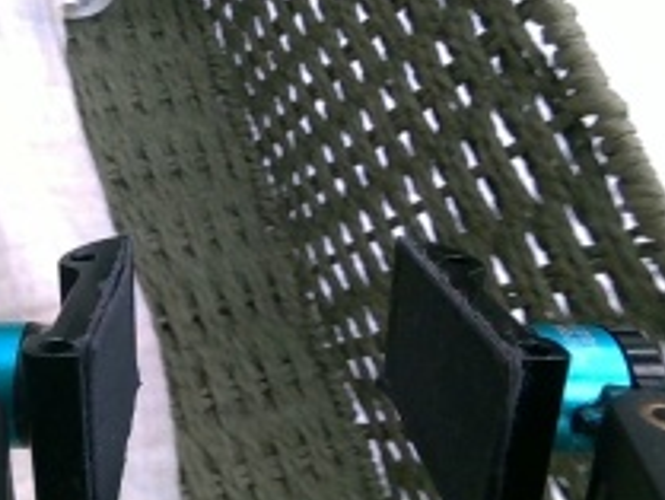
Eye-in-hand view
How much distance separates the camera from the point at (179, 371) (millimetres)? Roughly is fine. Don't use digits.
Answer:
one hundred ninety-six millimetres
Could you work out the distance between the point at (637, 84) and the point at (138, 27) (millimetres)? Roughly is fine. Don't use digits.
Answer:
two hundred seventy-two millimetres
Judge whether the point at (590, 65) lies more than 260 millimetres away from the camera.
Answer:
no
